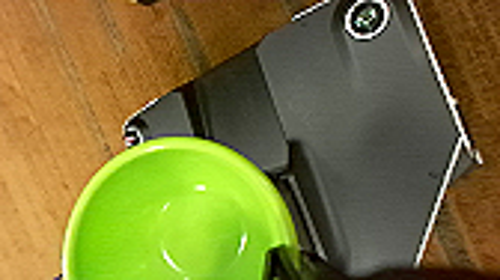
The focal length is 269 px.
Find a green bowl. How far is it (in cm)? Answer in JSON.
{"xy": [179, 213], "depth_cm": 16.7}
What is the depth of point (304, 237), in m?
0.41
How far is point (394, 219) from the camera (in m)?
0.41
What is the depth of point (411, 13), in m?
0.36
